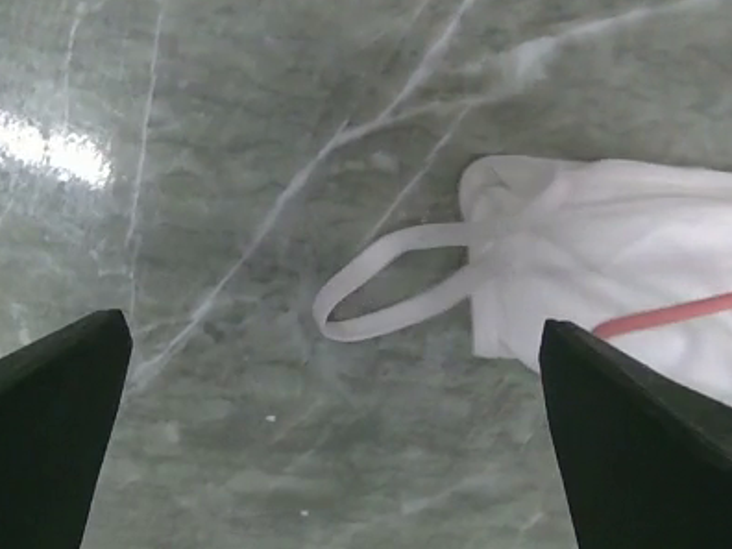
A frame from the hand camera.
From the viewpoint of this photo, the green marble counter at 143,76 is 21cm away.
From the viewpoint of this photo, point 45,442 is 11cm away.
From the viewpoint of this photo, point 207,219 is 23cm away.
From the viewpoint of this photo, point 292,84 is 22cm away.
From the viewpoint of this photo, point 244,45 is 21cm away.
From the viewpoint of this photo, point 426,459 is 28cm away.
